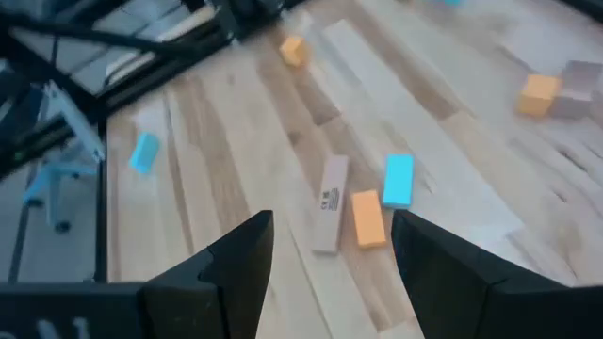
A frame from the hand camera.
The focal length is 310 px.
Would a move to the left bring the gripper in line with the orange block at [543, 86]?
Nope
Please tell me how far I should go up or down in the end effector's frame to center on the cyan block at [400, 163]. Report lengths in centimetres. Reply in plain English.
It's 5.8 cm down.
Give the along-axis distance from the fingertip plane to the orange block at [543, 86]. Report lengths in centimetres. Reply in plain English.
Looks like 24.1 cm.
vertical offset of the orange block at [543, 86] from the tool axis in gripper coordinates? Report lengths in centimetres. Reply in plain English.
Move the gripper 2.9 cm up.
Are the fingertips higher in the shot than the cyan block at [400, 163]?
Nope.
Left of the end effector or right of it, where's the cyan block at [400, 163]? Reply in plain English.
The cyan block at [400, 163]? right.
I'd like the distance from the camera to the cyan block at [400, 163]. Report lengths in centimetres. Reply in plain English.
It's 35.3 cm away.
